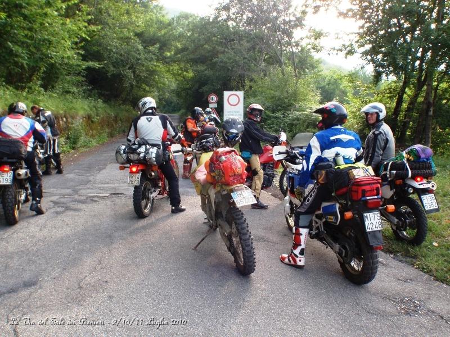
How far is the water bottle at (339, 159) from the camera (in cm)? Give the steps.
Edge pixels: (337, 152), (340, 165)
Physical span ≈ 14.4 cm
Span in pixels = √((340 − 337)² + (165 − 152)²) = 13 px
Focal length ≈ 320 px
Depth = focal length × physical span / span in pixels = 320 × 14.4 / 13 = 354.5 cm
